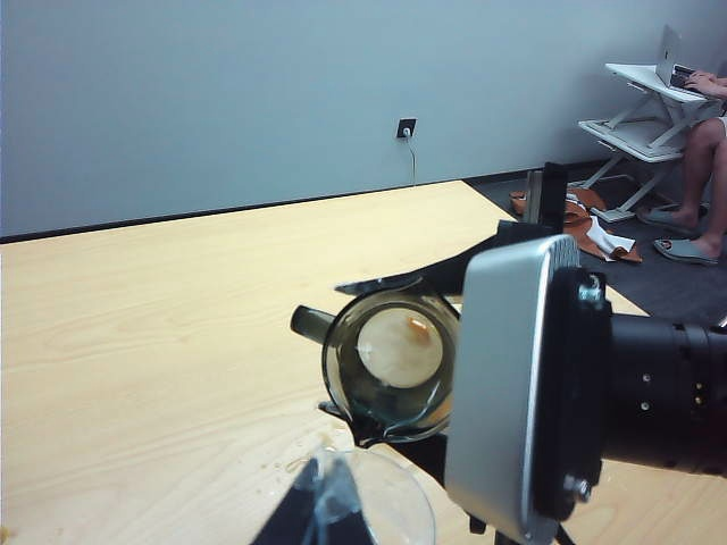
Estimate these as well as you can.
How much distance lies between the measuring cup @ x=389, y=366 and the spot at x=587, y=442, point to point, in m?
0.10 metres
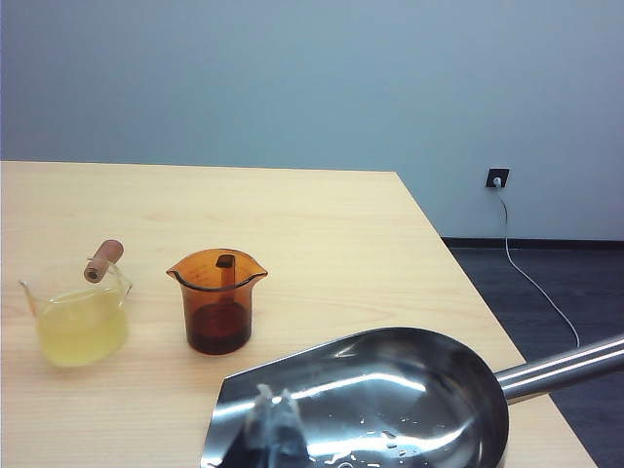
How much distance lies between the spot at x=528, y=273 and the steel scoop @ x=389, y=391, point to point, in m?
1.91 metres
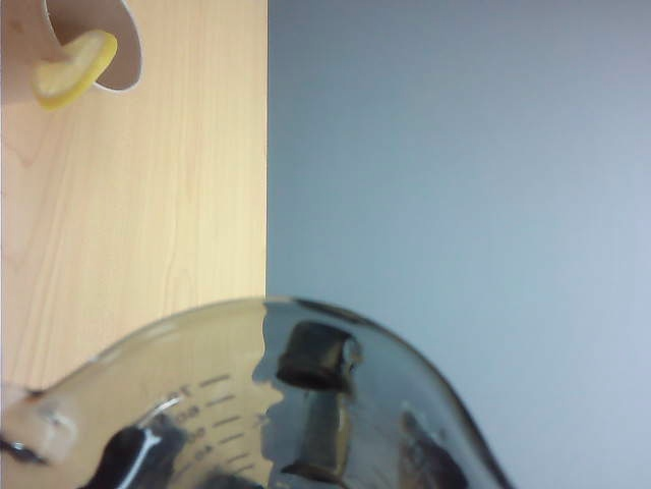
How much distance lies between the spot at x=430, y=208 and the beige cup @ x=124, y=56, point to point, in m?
0.43 metres
